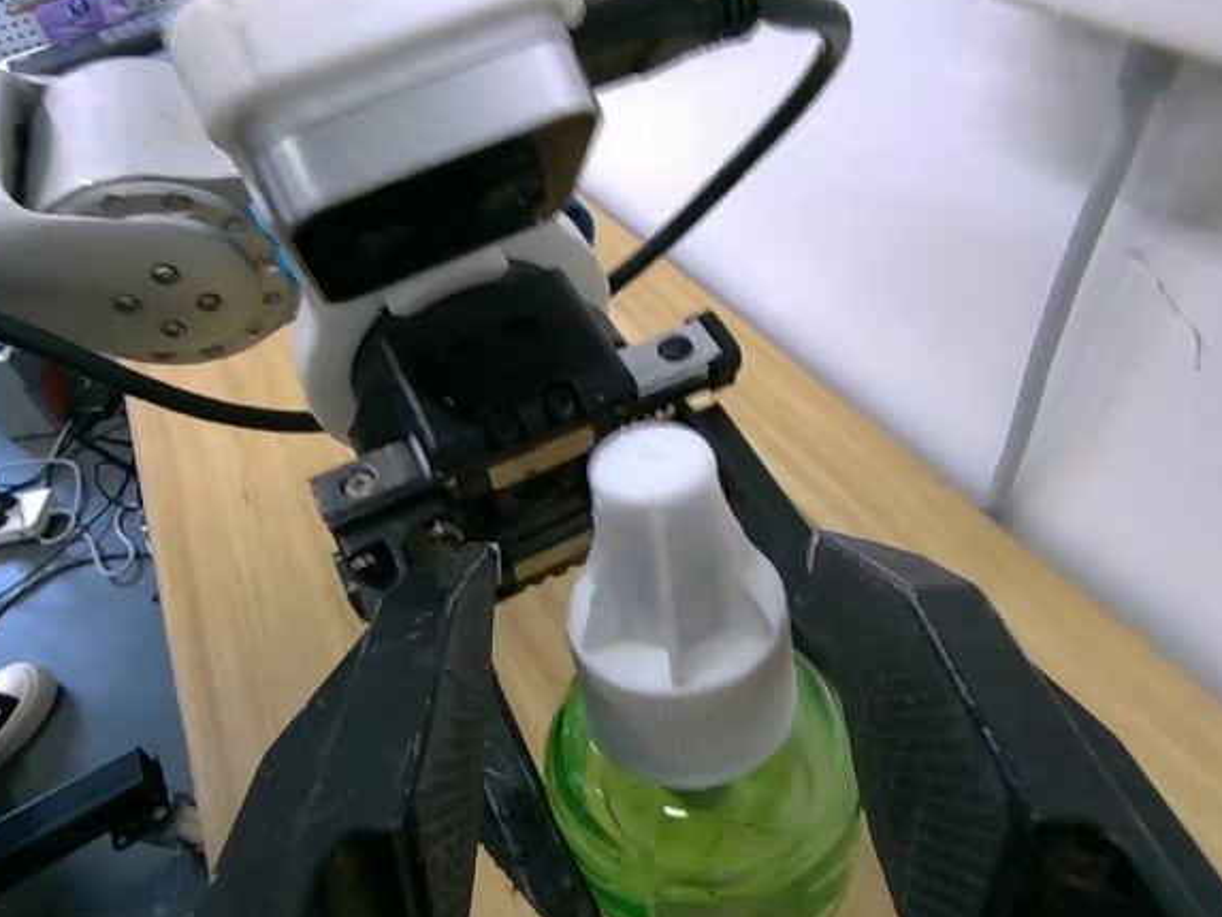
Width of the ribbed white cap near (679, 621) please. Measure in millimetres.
I'd say 25 millimetres.
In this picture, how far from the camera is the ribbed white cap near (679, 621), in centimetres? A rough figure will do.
It's about 9 centimetres away.
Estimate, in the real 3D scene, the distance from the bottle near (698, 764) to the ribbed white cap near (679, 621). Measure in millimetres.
Looks like 20 millimetres.
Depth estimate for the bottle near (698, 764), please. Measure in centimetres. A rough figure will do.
About 10 centimetres from the camera.
